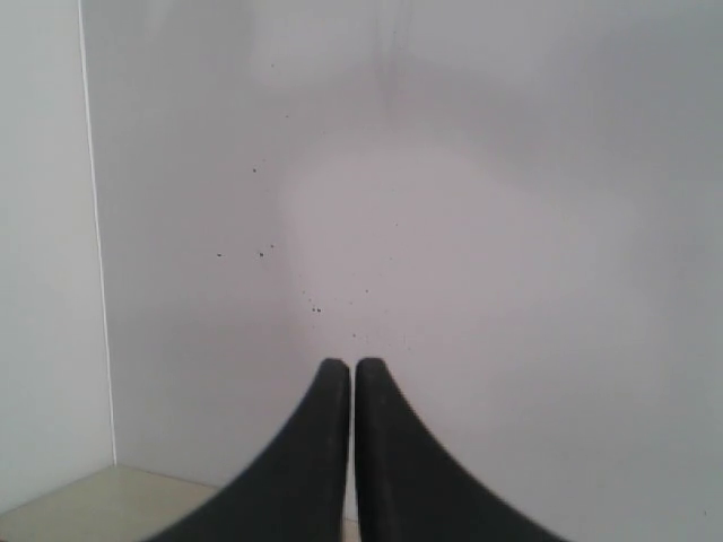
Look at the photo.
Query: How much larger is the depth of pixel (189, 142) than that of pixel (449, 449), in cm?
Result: Depth-wise, pixel (189, 142) exceeds pixel (449, 449) by 21.9 centimetres.
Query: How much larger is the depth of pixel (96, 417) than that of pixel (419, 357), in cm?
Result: Depth-wise, pixel (96, 417) exceeds pixel (419, 357) by 31.9 centimetres.
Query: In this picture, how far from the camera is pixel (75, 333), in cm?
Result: Looking through the camera, pixel (75, 333) is about 107.9 centimetres away.
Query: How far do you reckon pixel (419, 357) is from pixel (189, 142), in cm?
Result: The actual distance between pixel (419, 357) and pixel (189, 142) is close to 55.8 centimetres.
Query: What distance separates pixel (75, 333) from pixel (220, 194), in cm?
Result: The direct distance between pixel (75, 333) and pixel (220, 194) works out to 41.3 centimetres.
